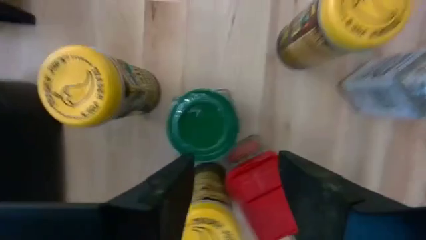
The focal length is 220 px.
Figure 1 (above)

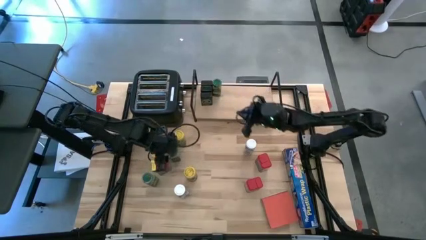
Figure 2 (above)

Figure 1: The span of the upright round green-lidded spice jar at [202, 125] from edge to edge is 4.7 centimetres.
